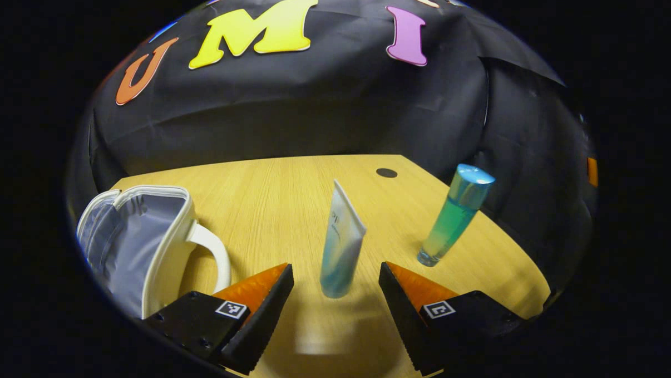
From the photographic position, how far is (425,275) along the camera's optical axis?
0.555 feet

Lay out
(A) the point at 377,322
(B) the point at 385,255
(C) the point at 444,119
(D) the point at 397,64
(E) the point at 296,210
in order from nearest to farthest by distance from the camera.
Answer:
(A) the point at 377,322, (B) the point at 385,255, (E) the point at 296,210, (D) the point at 397,64, (C) the point at 444,119

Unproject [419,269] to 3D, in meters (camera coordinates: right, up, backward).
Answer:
(0.103, -0.112, -0.180)

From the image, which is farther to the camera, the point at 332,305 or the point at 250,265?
the point at 250,265

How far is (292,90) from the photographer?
0.37 metres

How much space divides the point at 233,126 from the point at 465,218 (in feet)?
1.66

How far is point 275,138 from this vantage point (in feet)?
1.42

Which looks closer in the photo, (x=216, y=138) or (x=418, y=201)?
(x=418, y=201)

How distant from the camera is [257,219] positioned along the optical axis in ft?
0.81

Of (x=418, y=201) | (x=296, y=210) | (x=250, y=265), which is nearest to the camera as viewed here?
(x=250, y=265)

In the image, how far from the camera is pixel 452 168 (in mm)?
649

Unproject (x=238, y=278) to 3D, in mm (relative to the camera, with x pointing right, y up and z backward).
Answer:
(-110, -114, -153)

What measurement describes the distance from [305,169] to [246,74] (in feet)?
1.07

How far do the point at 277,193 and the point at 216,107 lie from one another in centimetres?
31.8

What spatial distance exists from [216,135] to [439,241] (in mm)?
534

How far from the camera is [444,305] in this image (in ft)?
0.19

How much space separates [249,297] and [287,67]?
487 millimetres

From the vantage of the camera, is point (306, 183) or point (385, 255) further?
point (306, 183)

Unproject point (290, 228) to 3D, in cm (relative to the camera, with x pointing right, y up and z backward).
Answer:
(-6.3, -6.3, -23.6)

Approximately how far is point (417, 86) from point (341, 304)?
617 millimetres

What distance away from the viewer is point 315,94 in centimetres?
38.8

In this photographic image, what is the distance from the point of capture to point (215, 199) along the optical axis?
27.8 cm

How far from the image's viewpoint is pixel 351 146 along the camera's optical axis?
505mm
